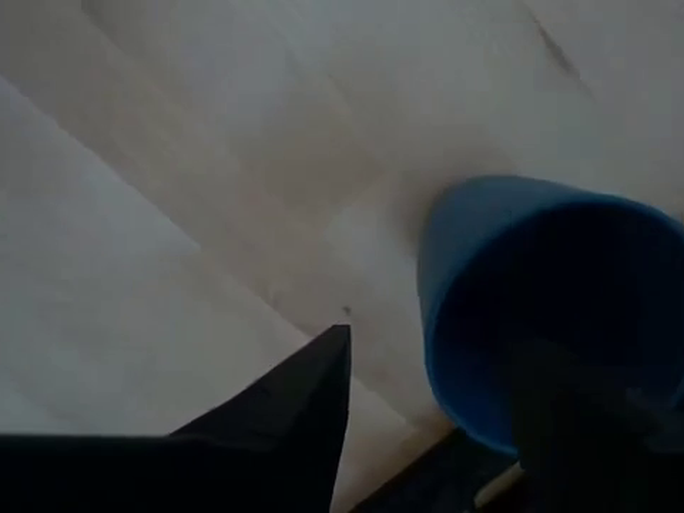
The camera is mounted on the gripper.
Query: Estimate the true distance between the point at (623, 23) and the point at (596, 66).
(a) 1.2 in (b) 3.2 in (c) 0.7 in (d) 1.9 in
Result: (c) 0.7 in
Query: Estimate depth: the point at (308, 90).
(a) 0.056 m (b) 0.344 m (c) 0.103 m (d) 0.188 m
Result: (d) 0.188 m
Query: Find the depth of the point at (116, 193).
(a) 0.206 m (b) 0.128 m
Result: (a) 0.206 m
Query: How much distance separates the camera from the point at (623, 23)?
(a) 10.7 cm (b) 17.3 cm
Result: (b) 17.3 cm
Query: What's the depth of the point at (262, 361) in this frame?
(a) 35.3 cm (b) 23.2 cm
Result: (b) 23.2 cm
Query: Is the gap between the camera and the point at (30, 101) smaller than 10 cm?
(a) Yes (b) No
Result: (b) No
